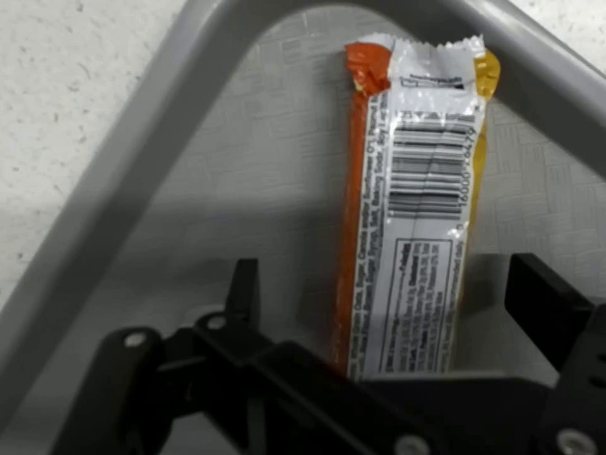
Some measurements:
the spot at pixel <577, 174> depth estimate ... 6 inches
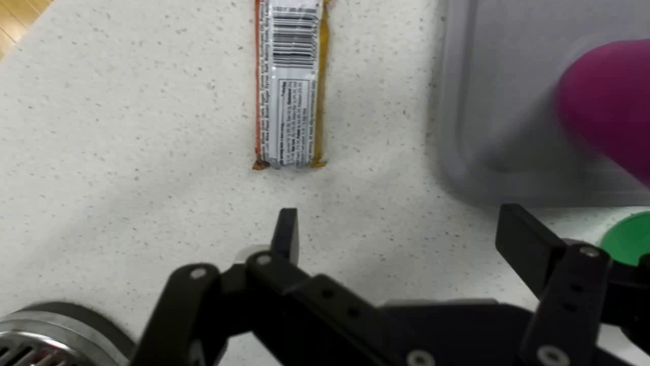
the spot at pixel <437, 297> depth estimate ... 12 inches
